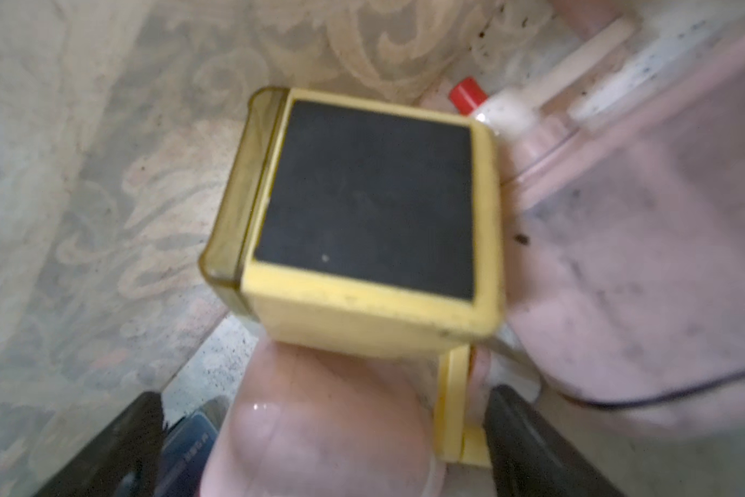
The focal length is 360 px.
Relative to the yellow sharpener near (363,214), does the pink sharpener near (318,439) belong to the background or the foreground of the shot?
The background
Which fits the blank to make this true, farther from or closer to: 'the yellow sharpener near (363,214) is ___ the camera than the pink sharpener near (318,439)'?
Closer to
Scanning this photo from top to bottom, which of the pink sharpener near (318,439) or the yellow sharpener near (363,214) do you reach last?
The pink sharpener
